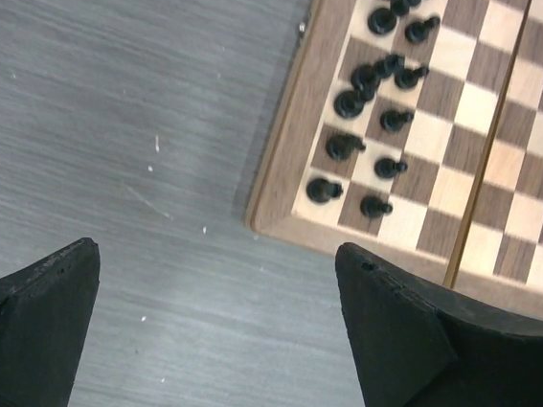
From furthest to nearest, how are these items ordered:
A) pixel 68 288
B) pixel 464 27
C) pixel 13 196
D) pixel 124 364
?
pixel 464 27, pixel 124 364, pixel 13 196, pixel 68 288

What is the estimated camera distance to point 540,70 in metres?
0.320

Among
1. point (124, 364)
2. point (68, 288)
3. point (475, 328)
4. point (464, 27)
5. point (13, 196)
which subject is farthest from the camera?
point (464, 27)

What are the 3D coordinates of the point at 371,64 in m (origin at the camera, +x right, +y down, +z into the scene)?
(0.064, -0.090, 0.276)

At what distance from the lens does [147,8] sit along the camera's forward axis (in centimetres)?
26.9

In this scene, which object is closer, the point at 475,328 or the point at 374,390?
the point at 475,328

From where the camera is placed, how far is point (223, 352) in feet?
0.946

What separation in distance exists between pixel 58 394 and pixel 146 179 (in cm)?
17.9

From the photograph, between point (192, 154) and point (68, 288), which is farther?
point (192, 154)

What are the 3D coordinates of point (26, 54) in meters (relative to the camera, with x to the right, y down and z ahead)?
(-0.158, -0.097, 0.248)

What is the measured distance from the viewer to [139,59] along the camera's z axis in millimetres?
268

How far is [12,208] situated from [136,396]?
151mm

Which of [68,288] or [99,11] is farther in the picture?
[99,11]

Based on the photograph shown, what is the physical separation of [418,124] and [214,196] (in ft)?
0.486

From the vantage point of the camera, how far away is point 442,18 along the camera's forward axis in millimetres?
299

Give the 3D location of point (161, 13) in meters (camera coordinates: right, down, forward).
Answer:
(-0.074, -0.128, 0.271)

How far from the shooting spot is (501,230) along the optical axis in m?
0.314

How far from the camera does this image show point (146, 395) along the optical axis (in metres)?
0.274

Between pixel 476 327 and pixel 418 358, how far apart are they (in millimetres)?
21

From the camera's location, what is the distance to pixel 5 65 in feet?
0.804

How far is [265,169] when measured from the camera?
27.3 centimetres

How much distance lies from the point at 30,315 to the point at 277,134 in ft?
0.669

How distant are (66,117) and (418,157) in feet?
0.780
